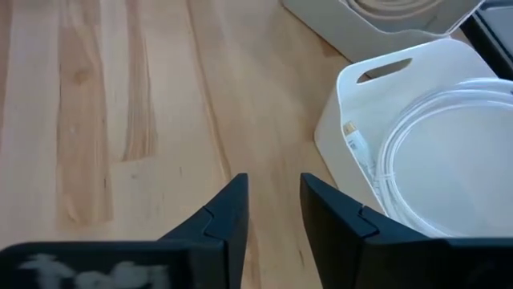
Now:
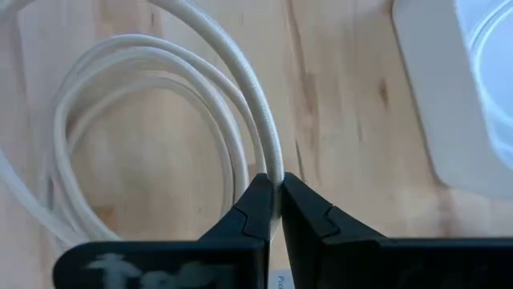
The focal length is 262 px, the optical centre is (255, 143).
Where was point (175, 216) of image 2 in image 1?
out of view
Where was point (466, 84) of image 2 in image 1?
[376, 207]
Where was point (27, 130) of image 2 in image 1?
out of view
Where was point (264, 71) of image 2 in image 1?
hidden
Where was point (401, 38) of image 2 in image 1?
[326, 161]
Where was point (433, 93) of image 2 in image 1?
hidden
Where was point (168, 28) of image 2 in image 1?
[117, 189]
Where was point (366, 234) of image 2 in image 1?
on the gripper
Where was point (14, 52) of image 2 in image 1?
out of view
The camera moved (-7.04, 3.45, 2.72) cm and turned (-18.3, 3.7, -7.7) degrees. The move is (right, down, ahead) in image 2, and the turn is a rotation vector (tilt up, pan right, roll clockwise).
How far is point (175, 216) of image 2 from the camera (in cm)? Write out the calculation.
In image 1: out of view, so can't triangulate
Depth ≈ 18.0 cm
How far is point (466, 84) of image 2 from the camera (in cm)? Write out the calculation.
In image 1: (376, 207)
Lens distortion: small
Corrected for the turn = (376, 207) rotated by (18.3, -3.7, 7.7) degrees = (349, 135)
Shift in x = 349 - 466 = -117 px
Pixels from centre = 349 - 255 = 94 px
Depth = (focal length × move right - pixels from centre × move ahead) / shift = (262 × (-7.04) - 94 × 2.72) / (-117) = (-1844.48 - 255.68) / (-117) = -2100.16 / (-117) = 18.0 cm
